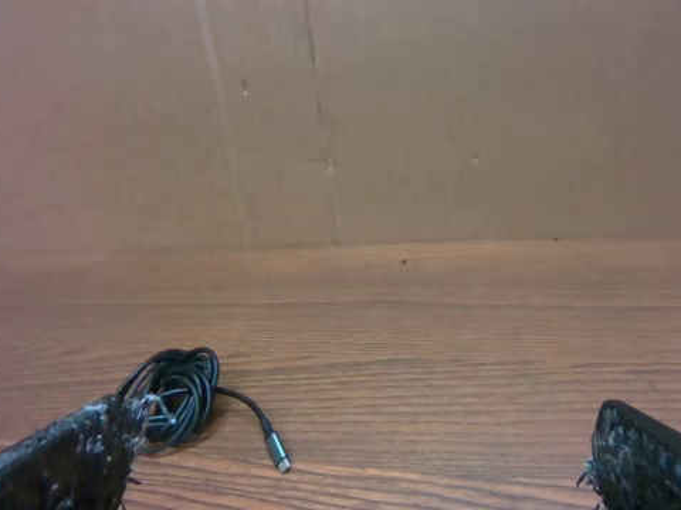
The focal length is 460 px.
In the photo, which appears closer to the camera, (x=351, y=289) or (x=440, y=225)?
(x=351, y=289)

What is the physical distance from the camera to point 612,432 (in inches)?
3.37

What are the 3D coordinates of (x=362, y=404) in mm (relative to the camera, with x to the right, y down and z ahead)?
(18, 118, 364)

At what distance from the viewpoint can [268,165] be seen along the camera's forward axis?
639 mm

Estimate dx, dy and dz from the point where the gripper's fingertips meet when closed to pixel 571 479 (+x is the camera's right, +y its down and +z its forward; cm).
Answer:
(13.6, 10.5, 17.9)

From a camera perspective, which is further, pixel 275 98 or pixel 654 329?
pixel 275 98

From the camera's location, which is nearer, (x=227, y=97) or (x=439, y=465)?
(x=439, y=465)

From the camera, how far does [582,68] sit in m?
0.50

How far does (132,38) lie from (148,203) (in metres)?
0.23

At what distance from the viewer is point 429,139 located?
1.880ft

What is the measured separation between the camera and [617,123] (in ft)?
1.68

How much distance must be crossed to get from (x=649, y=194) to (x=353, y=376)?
42.9 centimetres

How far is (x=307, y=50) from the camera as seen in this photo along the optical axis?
1.855ft

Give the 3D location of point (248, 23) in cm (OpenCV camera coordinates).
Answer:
(-11.1, -28.5, 56.9)

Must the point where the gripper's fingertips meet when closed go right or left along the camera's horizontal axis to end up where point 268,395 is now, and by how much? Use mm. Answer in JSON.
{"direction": "left", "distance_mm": 66}

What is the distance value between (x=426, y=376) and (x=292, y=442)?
0.393ft

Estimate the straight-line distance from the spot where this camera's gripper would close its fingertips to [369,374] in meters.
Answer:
0.31

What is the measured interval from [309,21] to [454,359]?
16.71 inches

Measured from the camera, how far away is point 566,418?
317 mm

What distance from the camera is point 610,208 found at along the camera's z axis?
1.811ft

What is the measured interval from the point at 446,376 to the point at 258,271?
321mm

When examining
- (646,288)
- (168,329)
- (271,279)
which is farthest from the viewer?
(271,279)

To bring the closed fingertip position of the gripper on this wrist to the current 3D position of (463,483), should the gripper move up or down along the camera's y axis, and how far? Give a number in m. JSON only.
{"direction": "down", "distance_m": 0.110}

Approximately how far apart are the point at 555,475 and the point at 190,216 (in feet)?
1.93

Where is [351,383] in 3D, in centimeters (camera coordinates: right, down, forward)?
(1.0, 10.8, 38.9)

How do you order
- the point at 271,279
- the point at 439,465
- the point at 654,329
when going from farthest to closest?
the point at 271,279 → the point at 654,329 → the point at 439,465

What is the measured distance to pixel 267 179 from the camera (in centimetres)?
64.9
